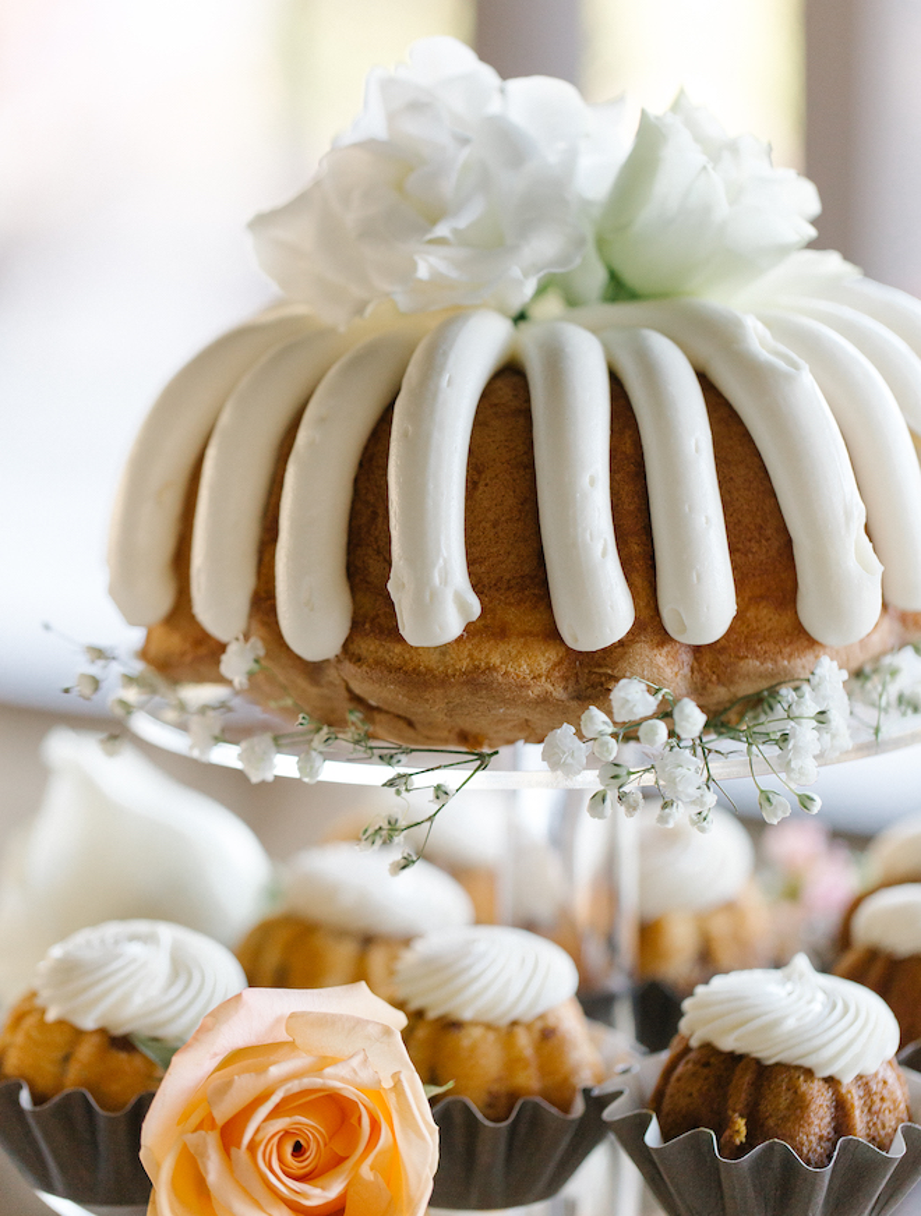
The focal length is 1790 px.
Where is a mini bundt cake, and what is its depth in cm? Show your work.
Position in the image: (784, 1066)
Edge pixels: (664, 1066), (896, 1066)
Size in pixels = 896 - 664 = 232 px
True size ≈ 5.5 cm
Depth = focal length * true size / size in pixels = 1790 * 5.5 / 232 = 42.4 cm
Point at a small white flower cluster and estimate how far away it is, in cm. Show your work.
Position in the image: (687, 748)
Edge pixels: (550, 767), (918, 703)
Size in pixels = sqrt((918 - 550)^2 + (767 - 703)^2) = 374 px
True size ≈ 8.2 cm
Depth = focal length * true size / size in pixels = 1790 * 8.2 / 374 = 39.2 cm
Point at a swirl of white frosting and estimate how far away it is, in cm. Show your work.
Position in the image: (136, 979)
Edge pixels: (35, 985), (244, 976)
Size in pixels = sqrt((244 - 35)^2 + (985 - 976)^2) = 209 px
True size ≈ 5.5 cm
Depth = focal length * true size / size in pixels = 1790 * 5.5 / 209 = 47.1 cm
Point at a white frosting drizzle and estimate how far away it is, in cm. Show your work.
Position in the image: (783, 453)
Edge pixels: (691, 300), (875, 621)
Size in pixels = sqrt((875 - 691)^2 + (621 - 300)^2) = 370 px
True size ≈ 8.4 cm
Depth = focal length * true size / size in pixels = 1790 * 8.4 / 370 = 40.6 cm
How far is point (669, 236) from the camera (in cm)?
43.2
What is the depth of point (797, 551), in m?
0.408
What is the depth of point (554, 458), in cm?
40.0
